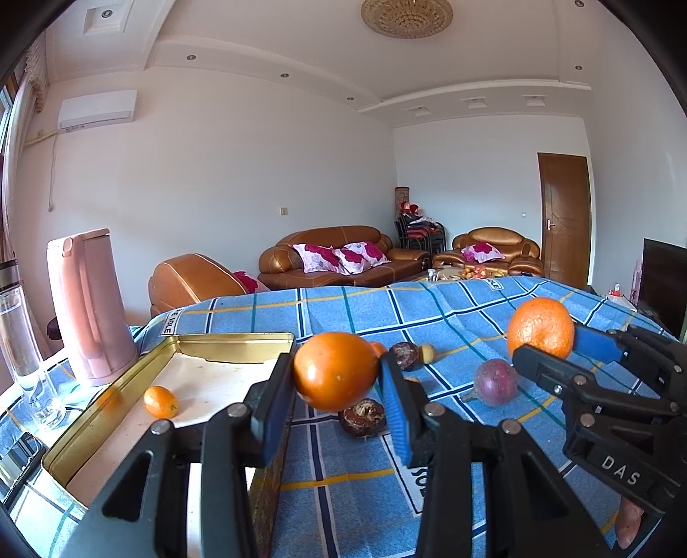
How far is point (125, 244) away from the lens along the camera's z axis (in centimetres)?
172.6

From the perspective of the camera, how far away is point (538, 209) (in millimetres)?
2991

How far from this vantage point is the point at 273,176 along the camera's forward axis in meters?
2.722

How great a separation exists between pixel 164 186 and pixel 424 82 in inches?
136.93

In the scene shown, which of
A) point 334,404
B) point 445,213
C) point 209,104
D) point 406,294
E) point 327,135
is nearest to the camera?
point 334,404

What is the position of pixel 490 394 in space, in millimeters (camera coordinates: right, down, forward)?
(150, 98, 210)

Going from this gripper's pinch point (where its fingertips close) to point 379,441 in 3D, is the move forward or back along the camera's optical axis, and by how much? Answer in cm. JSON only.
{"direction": "forward", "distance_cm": 7.5}

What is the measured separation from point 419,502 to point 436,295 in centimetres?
36.1

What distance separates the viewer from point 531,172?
2911mm

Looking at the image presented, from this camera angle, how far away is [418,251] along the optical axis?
3596 mm

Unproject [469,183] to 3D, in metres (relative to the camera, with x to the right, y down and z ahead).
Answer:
(2.175, -1.781, 3.605)

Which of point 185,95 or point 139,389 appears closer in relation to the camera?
point 139,389

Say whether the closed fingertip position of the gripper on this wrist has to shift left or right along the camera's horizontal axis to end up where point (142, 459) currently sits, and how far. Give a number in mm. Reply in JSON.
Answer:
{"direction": "left", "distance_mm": 57}

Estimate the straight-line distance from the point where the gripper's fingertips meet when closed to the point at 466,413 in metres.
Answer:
0.183

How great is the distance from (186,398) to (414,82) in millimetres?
4078

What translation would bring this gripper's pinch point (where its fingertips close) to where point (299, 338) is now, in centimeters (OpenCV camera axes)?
(-5.4, 3.2, 25.5)

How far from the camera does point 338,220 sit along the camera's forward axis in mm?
3507

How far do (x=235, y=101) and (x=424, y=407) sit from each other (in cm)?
320.4

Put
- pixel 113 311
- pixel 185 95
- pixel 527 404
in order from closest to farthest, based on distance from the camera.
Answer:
pixel 527 404 → pixel 113 311 → pixel 185 95

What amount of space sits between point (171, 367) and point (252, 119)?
9.814 ft

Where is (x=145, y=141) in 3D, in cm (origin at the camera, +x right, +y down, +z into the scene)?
(-174.9, -139.1, 162.5)

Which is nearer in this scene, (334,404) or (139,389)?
(334,404)

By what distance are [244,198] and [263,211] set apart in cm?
26.2

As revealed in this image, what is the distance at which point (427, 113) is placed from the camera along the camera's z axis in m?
3.426

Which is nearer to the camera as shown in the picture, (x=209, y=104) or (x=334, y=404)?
(x=334, y=404)

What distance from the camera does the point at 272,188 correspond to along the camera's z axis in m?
2.744

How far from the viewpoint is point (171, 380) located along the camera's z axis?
0.285 metres
